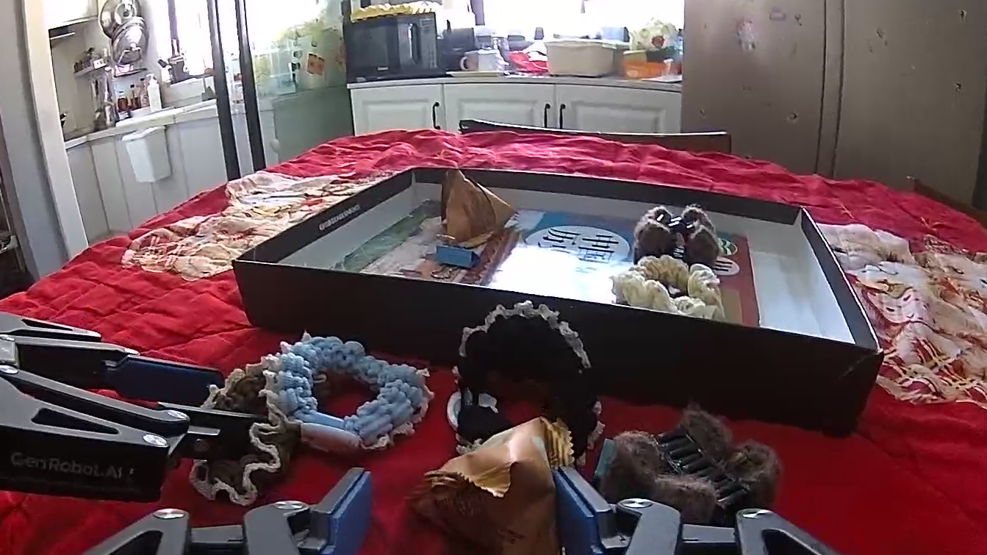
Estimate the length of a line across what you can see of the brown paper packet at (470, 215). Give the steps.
True size ≈ 4.3 cm
Edges: (442, 198), (494, 231)
Apparent size = sqrt((494 - 442)^2 + (231 - 198)^2) = 62 px
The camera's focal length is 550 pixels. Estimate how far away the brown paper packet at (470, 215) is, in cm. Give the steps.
Depth = focal length * true size / apparent size = 550 * 4.3 / 62 = 38.1 cm
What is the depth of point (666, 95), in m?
1.60
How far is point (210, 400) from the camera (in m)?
0.21
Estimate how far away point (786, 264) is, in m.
0.32
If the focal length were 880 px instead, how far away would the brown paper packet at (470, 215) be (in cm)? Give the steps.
Depth = focal length * true size / apparent size = 880 * 4.3 / 62 = 61.0 cm
